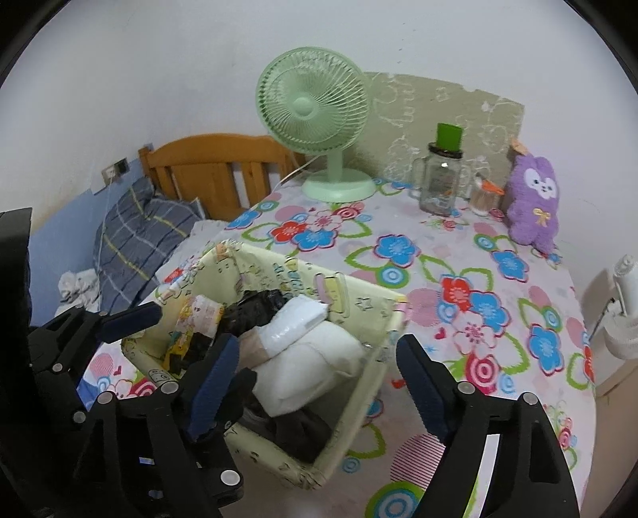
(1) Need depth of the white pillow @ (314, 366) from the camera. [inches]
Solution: approximately 6.7 inches
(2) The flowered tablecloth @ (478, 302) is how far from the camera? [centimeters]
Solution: approximately 29.0 centimeters
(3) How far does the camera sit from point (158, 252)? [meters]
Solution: approximately 0.754 meters
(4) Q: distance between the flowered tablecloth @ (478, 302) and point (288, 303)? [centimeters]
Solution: approximately 26.3 centimeters
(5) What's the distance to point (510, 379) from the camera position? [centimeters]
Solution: approximately 20.1 centimeters
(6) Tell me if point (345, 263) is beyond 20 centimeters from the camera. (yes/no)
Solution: yes
